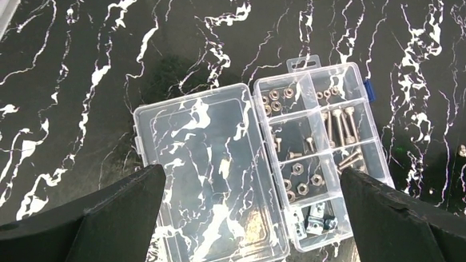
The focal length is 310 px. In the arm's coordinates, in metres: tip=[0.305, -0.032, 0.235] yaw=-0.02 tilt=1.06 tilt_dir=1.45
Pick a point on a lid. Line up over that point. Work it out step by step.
Lid: at (221, 223)
Going straight down, the gripper lands at: (217, 187)
Error right in the picture ≈ 0.006 m
Error up in the picture ≈ -0.041 m
Picture right, in the arm's axes = (cos(yaw), sin(yaw)) = (cos(-0.02), sin(-0.02)) = (1.000, -0.020)
Picture up, in the arm's axes = (-sin(yaw), cos(yaw)) = (0.020, 1.000)
Move = error right × picture right + error up × picture up = 0.006 × (1.000, -0.020) + (-0.041) × (0.020, 1.000) = (0.005, -0.041) m
Goal = tip + move = (0.305, -0.032) + (0.005, -0.041) = (0.310, -0.073) m
Distance to move = √(0.005² + (-0.041)²) = 0.041 m
Lined up before the move (within 0.02 m)? 0.041 ≥ 0.02, so no
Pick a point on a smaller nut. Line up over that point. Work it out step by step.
Smaller nut: at (302, 188)
Going straight down, the gripper lands at: (217, 187)
Error right in the picture ≈ 0.103 m
Error up in the picture ≈ 0.000 m
Picture right, in the arm's axes = (cos(yaw), sin(yaw)) = (cos(-0.02), sin(-0.02)) = (1.000, -0.020)
Picture up, in the arm's axes = (-sin(yaw), cos(yaw)) = (0.020, 1.000)
Move = error right × picture right + error up × picture up = 0.103 × (1.000, -0.020) + 0.000 × (0.020, 1.000) = (0.103, -0.002) m
Goal = tip + move = (0.305, -0.032) + (0.103, -0.002) = (0.408, -0.034) m
Distance to move = √(0.103² + (-0.002)²) = 0.103 m
Lined up before the move (within 0.02 m)? 0.103 ≥ 0.02, so no
